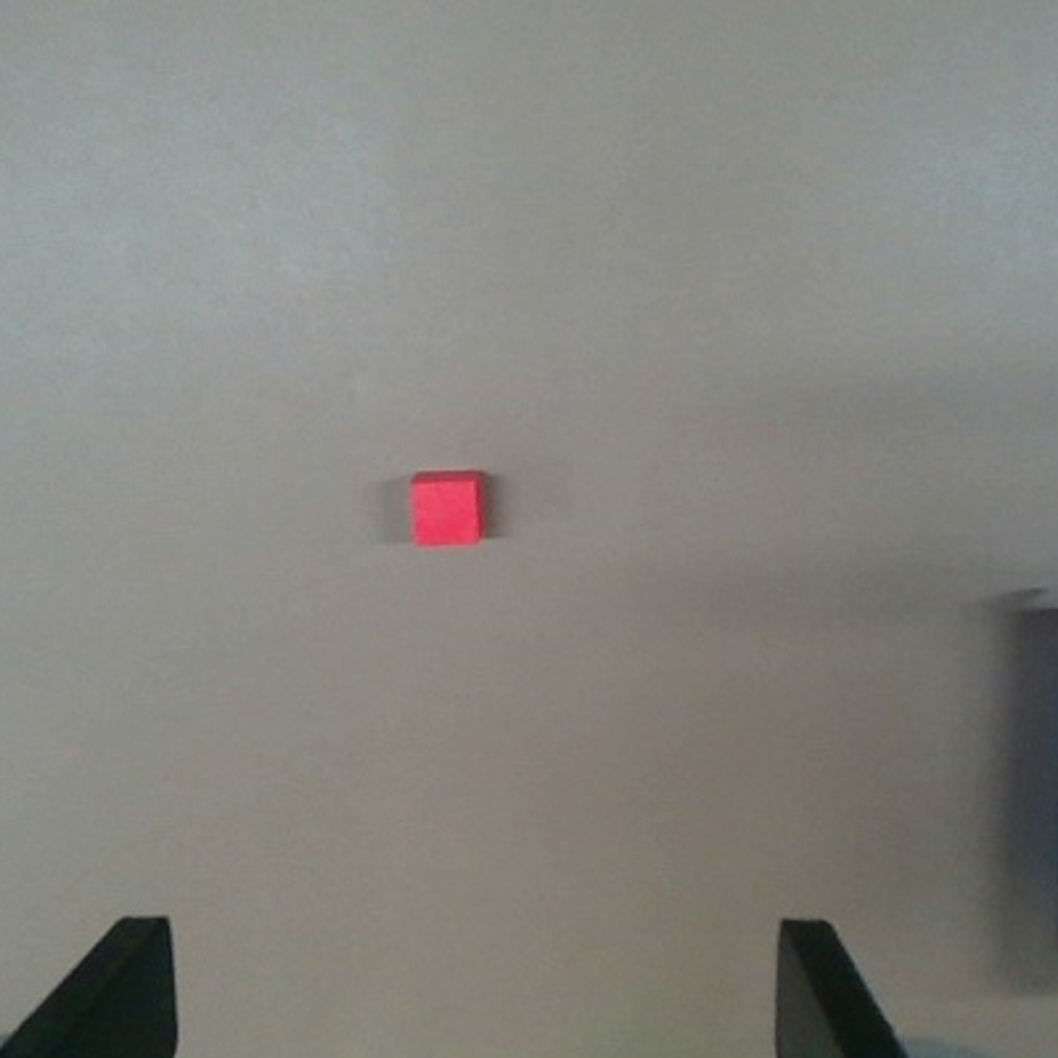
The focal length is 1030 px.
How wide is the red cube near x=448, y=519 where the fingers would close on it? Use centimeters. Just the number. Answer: 3.8
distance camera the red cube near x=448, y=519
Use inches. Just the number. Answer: 21.5
